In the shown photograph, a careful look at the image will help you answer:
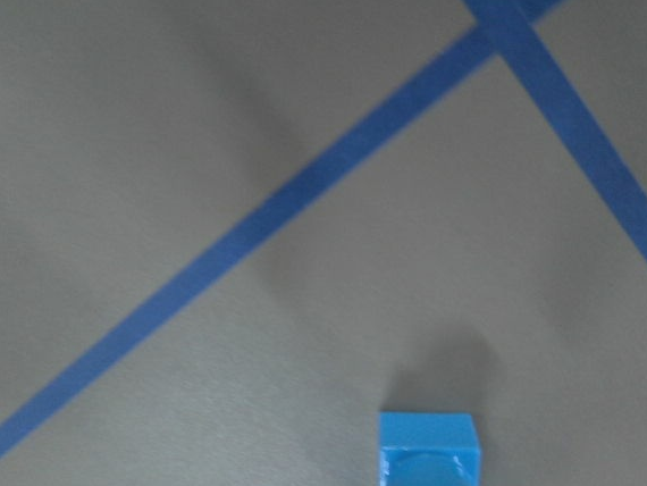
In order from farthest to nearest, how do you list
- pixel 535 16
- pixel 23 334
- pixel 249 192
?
pixel 23 334 > pixel 249 192 > pixel 535 16

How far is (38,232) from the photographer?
0.181 m

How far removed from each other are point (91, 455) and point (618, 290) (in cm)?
20.7

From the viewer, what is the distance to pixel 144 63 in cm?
16.1

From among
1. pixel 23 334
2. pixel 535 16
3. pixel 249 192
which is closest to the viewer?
pixel 535 16

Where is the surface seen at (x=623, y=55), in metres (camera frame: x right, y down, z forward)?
(0.084, -0.053, 0.148)

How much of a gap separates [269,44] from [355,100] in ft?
0.098

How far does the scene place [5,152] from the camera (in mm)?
173

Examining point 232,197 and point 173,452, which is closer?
point 232,197

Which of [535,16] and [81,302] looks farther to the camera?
[81,302]

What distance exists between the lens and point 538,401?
7.35 inches

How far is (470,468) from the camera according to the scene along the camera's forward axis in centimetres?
17.7

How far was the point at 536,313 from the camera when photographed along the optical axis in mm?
176

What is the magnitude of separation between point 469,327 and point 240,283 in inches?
3.15

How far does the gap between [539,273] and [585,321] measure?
0.079 feet

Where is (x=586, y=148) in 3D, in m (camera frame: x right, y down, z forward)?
(0.079, -0.028, 0.158)

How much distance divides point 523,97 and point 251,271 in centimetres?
10.2

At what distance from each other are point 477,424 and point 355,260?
78 millimetres

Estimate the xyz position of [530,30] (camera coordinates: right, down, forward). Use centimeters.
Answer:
(5.8, -6.0, 14.9)

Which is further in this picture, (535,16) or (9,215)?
(9,215)

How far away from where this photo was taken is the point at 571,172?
0.527 feet

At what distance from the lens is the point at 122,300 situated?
0.188 m

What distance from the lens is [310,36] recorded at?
15.4cm
